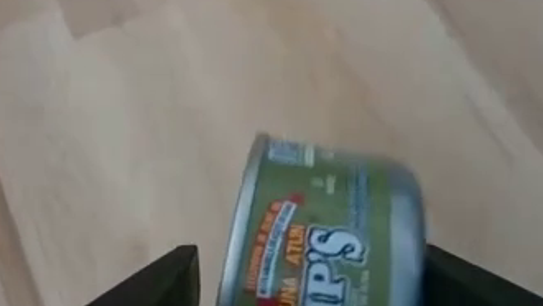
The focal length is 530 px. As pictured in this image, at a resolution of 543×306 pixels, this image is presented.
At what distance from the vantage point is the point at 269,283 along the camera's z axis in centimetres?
9.0

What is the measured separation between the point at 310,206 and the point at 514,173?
0.125 meters

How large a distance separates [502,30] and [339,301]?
0.557ft

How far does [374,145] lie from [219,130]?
5.8cm

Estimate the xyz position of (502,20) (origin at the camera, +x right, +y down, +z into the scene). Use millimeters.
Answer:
(94, -54, 220)

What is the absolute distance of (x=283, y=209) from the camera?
96mm

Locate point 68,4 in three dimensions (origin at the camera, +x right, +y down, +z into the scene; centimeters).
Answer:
(-8.5, -6.2, 22.3)

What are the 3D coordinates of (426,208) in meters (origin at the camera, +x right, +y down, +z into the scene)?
(0.055, 0.020, 0.188)

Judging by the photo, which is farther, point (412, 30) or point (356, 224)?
point (412, 30)

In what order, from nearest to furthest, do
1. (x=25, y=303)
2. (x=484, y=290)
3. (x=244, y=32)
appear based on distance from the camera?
(x=484, y=290) → (x=25, y=303) → (x=244, y=32)

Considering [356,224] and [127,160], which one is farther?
[127,160]

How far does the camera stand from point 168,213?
187mm

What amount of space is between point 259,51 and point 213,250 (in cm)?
8.2

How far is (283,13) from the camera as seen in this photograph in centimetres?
22.1

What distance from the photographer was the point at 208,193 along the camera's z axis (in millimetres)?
190

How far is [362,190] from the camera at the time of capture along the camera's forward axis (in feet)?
0.331

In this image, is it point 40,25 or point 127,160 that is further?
point 40,25

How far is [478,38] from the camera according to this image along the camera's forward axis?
21.7 centimetres

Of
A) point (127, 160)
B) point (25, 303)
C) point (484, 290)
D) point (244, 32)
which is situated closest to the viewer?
point (484, 290)

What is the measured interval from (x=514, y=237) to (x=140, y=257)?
129 millimetres

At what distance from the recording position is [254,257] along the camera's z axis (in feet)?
0.301

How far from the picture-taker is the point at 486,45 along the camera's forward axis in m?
0.215

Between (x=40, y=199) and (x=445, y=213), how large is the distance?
144mm
